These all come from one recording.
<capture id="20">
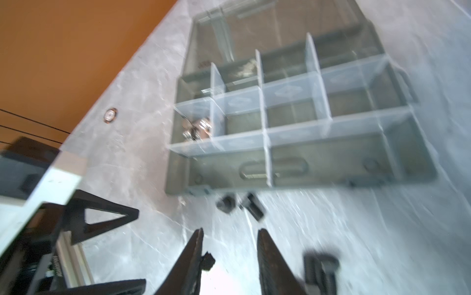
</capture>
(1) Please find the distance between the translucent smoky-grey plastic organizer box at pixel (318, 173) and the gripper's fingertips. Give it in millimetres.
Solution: 172 mm.
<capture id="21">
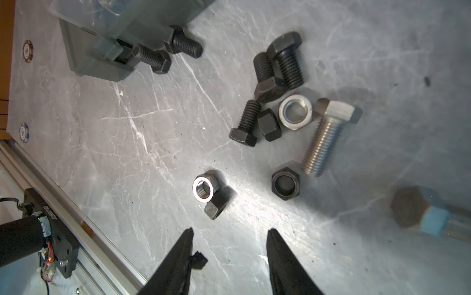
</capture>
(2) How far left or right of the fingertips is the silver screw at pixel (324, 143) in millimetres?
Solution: Right: 65 mm.
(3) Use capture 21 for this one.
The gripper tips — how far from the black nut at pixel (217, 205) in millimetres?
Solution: 51 mm.
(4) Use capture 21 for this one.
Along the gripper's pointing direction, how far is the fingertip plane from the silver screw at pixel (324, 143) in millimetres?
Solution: 37 mm.
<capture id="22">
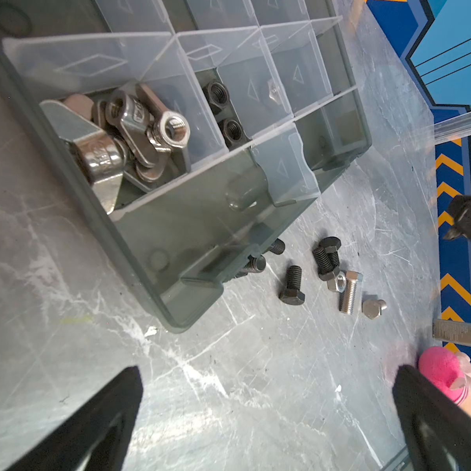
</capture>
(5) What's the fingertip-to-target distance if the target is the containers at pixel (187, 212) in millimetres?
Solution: 135 mm.
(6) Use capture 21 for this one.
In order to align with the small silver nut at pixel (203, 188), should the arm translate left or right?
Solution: Left.
